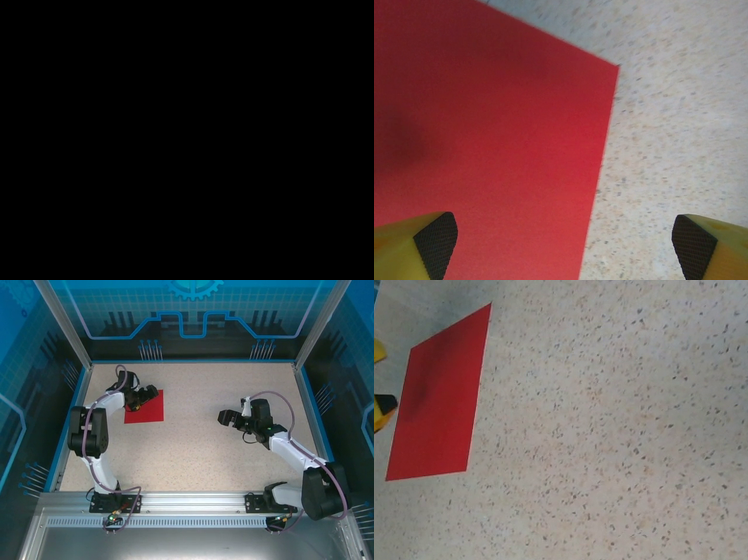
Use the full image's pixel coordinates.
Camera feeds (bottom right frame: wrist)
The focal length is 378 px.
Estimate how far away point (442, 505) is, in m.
0.385
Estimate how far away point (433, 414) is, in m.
0.442
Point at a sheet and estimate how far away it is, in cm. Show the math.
Location: (439, 403)
Opposite edges: (425, 476), (451, 325)
Apparent size = √((451 − 425)² + (476 − 325)²) = 153 px
Actual size ≈ 18.9 cm
Distance from the camera = focal length × actual size ÷ apparent size = 378 × 18.9 ÷ 153 = 46.7 cm
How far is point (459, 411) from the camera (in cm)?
40.5
